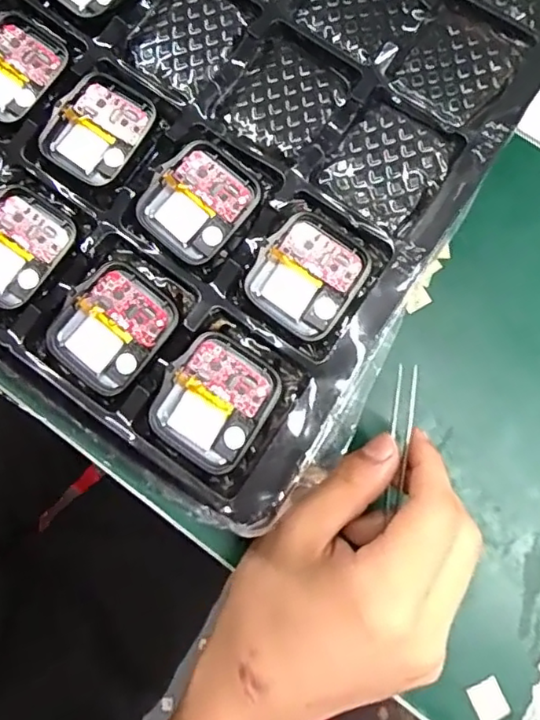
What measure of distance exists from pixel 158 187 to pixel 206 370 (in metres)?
0.073

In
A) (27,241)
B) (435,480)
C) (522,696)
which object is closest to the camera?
(27,241)

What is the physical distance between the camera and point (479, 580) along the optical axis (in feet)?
1.083

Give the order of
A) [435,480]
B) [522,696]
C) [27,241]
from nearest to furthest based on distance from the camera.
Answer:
[27,241], [435,480], [522,696]

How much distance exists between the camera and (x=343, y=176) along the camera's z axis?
220mm

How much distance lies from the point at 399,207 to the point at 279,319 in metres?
0.067

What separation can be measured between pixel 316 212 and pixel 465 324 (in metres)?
0.153

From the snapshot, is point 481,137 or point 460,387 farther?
point 460,387

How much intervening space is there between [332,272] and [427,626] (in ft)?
0.466

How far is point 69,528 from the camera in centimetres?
55.0

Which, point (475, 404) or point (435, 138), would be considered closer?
point (435, 138)

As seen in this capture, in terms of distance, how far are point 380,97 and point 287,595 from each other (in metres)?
0.209

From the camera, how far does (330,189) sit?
0.219m

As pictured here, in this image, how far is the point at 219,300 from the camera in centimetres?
21.0

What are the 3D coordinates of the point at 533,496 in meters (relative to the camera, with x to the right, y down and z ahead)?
(0.135, 0.063, 0.333)

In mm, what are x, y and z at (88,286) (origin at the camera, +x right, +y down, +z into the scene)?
(-68, -29, 205)

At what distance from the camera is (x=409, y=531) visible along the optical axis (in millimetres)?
255

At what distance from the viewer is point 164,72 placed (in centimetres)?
21.5

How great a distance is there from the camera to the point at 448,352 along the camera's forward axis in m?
0.330

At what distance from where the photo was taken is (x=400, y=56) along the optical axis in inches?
8.70

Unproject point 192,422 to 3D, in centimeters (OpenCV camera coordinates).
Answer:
(-2.9, 1.9, 21.3)

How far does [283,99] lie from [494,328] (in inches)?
7.40

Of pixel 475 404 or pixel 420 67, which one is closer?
pixel 420 67
